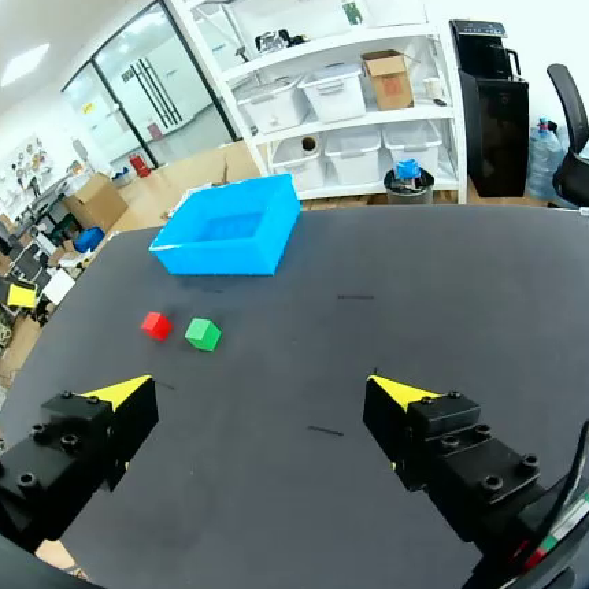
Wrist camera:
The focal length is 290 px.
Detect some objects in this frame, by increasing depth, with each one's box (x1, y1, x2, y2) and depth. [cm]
- green cube: [185, 318, 221, 352]; 35.0 cm
- red cube: [141, 312, 173, 341]; 40.1 cm
- blue plastic bin: [149, 174, 300, 275]; 52.7 cm
- cardboard box: [362, 51, 414, 110]; 93.6 cm
- white metal shelf: [253, 105, 453, 145]; 103.7 cm
- white plastic storage box: [299, 63, 366, 123]; 108.1 cm
- white plastic storage box: [384, 121, 442, 177]; 125.6 cm
- white plastic storage box: [238, 77, 310, 133]; 126.0 cm
- white metal shelf: [297, 149, 459, 200]; 128.5 cm
- white plastic storage box: [325, 126, 382, 185]; 135.5 cm
- white plastic storage box: [273, 137, 326, 193]; 153.4 cm
- cardboard box: [63, 173, 127, 233]; 297.3 cm

